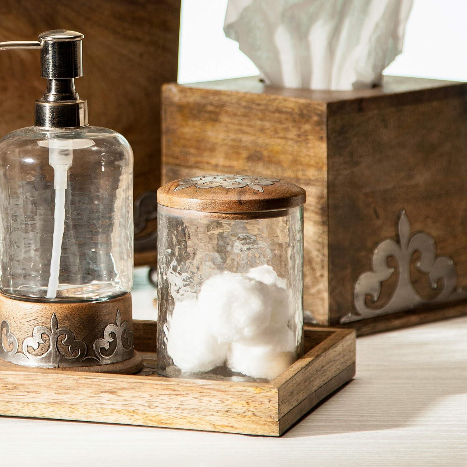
range to the metal scrollwork piece near (227, 181): 0.816 meters
width (the cotton ball near (234, 306)): 0.042 meters
the metal scrollwork piece near (227, 181) longest visible dimension: 0.063 meters
bigger of the glass jar near (228, 277) and the wooden lid with metal inlay: the glass jar
the glass jar near (228, 277) width (real): 0.089 meters
